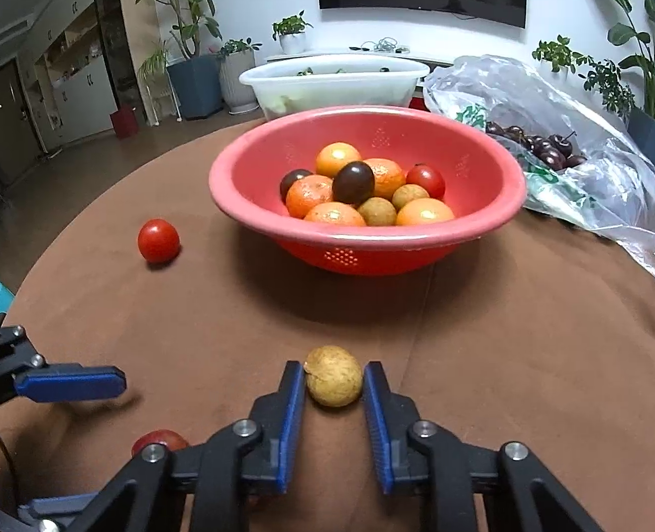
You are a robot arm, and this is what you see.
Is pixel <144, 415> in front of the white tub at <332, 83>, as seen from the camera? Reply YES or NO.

YES

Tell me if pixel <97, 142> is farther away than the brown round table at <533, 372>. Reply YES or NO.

YES

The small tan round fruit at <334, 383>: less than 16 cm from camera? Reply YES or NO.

YES

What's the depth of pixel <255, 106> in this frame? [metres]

2.173 m

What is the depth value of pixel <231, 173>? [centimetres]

17.6 cm

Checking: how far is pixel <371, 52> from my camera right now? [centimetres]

161.7 cm

